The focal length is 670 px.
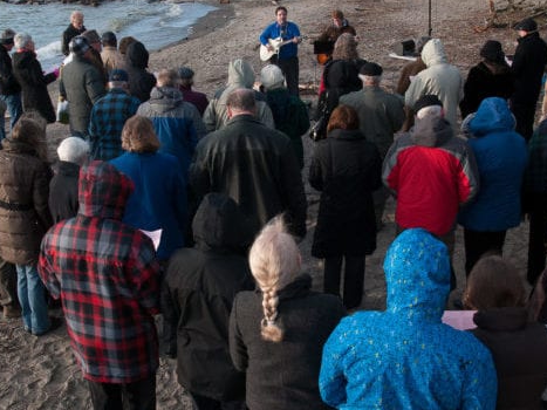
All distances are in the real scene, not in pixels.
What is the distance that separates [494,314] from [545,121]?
3.07 meters

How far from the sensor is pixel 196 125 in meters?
5.63

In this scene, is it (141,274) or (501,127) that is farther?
(501,127)

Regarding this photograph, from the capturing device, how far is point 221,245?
2968mm

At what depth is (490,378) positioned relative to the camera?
2392mm

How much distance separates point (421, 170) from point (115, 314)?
2.37 metres

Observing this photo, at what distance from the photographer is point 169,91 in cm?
551

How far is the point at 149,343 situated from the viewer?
3.47m

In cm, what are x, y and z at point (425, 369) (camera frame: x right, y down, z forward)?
(51, 55, 227)

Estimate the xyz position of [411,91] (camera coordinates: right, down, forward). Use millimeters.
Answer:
(1331, -1093, 6572)

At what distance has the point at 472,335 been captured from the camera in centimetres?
243

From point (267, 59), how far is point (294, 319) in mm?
8544

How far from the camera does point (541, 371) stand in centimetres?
254

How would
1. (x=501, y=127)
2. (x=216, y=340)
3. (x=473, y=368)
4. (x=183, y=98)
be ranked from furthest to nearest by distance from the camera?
(x=183, y=98)
(x=501, y=127)
(x=216, y=340)
(x=473, y=368)

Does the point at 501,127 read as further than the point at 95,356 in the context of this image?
Yes

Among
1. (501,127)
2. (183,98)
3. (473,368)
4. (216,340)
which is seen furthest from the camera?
(183,98)

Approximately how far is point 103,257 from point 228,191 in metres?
1.76

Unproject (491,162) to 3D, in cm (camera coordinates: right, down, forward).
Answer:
(152, -30, 478)

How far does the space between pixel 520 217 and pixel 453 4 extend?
20.6 meters

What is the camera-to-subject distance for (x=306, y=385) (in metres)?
2.67

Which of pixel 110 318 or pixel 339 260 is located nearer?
pixel 110 318

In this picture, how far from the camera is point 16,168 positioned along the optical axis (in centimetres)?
454

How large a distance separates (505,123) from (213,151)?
204 centimetres
